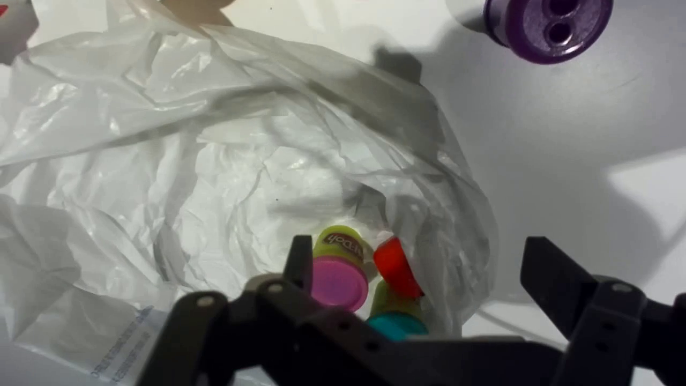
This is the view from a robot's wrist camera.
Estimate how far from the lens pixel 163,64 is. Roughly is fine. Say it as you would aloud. Nineteen centimetres
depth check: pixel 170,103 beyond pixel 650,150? No
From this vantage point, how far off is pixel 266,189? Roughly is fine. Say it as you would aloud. Thirty centimetres
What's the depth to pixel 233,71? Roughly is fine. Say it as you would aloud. Nineteen centimetres
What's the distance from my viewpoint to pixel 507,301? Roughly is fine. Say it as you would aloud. Thirty-three centimetres
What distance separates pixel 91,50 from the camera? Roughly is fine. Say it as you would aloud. Twenty centimetres
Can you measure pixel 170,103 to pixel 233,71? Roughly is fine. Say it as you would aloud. Three centimetres
